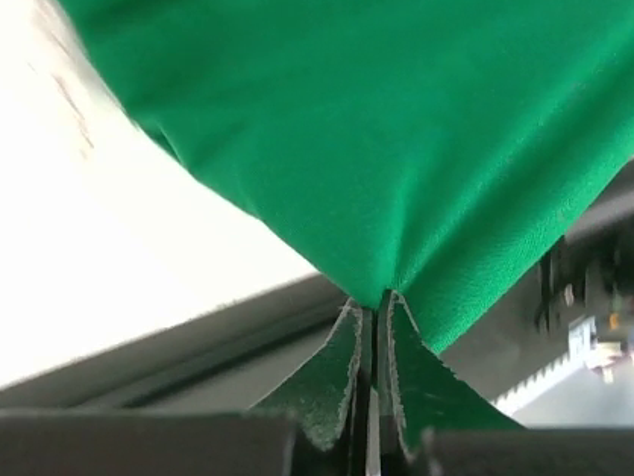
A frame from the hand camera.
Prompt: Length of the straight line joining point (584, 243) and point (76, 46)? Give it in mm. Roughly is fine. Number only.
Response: 359

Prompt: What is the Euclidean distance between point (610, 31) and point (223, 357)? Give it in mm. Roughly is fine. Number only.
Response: 219

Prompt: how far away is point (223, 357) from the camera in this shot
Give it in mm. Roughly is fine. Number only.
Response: 295

